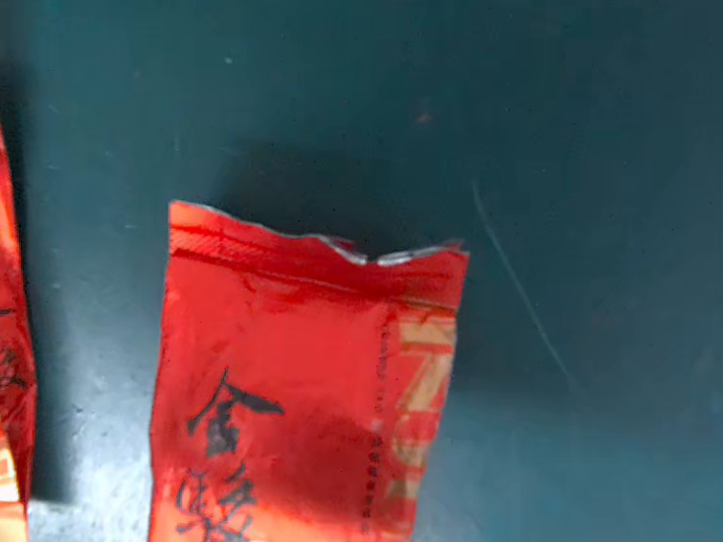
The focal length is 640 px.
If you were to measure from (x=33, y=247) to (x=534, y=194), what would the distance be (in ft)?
0.354

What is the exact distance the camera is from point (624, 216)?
0.474 ft

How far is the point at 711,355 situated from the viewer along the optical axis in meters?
0.151

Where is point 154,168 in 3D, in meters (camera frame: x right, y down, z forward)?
(-0.045, -0.021, 0.132)

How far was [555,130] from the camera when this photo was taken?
0.461 feet

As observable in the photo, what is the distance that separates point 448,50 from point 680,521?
0.107m

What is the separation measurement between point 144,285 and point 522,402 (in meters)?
0.085

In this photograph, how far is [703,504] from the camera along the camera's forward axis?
0.509ft

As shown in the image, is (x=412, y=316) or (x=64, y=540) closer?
(x=412, y=316)

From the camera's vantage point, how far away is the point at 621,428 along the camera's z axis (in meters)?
0.151

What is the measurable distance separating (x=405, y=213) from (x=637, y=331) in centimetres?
5.3

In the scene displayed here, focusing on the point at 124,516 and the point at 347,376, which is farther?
the point at 124,516

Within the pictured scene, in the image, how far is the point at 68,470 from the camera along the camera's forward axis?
140mm

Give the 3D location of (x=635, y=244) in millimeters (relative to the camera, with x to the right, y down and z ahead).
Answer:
(54, -5, 146)

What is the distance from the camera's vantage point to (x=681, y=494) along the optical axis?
0.506 feet

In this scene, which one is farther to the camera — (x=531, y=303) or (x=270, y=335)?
(x=531, y=303)

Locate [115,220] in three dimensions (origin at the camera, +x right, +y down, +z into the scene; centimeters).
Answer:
(-5.4, -1.0, 13.3)

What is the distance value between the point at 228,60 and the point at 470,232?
2.39 inches

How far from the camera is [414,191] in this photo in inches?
5.48

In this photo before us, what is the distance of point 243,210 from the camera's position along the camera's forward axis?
0.136 m

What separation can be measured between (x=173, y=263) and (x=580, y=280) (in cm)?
8.4
